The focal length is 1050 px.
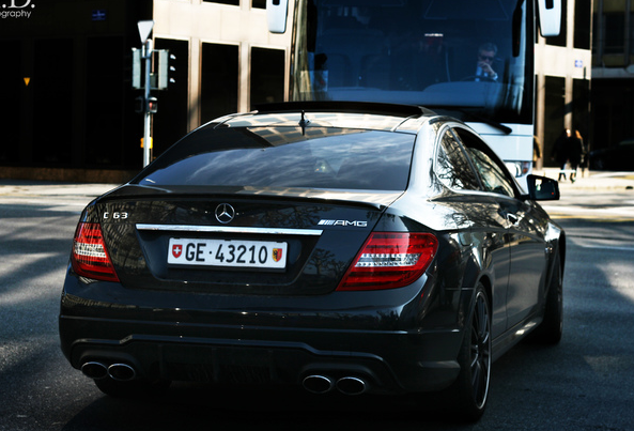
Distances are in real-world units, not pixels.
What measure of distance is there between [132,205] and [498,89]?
747cm

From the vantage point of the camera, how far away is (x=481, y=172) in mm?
5626

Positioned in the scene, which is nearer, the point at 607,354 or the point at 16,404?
the point at 16,404

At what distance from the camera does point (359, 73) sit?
36.9 feet

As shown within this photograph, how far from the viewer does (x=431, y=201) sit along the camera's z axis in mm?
4506

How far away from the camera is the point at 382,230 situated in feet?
13.6

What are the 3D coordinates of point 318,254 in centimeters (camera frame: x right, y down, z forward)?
(0, 15, 412)

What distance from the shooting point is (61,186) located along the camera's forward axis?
27651mm

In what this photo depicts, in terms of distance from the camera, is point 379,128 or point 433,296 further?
point 379,128

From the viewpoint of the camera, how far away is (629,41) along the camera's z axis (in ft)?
185

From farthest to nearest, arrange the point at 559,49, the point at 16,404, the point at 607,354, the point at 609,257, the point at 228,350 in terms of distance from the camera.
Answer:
the point at 559,49 → the point at 609,257 → the point at 607,354 → the point at 16,404 → the point at 228,350

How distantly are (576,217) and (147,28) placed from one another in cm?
1084

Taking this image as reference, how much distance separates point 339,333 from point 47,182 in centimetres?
2735

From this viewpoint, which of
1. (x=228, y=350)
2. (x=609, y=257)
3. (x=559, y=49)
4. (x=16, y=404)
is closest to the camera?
(x=228, y=350)

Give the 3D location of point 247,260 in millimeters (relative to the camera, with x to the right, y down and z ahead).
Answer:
(-276, 178, 4176)

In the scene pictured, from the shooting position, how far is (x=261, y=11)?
3299 cm

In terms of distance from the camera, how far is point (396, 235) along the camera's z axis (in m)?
4.16

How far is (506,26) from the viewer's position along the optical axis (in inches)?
443

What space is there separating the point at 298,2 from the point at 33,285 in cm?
449

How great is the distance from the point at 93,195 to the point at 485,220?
64.7 feet

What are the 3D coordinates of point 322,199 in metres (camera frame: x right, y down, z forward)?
(0.02, -0.06, 4.21)

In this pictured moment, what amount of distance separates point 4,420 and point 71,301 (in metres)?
0.68

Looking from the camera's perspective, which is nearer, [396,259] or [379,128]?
[396,259]
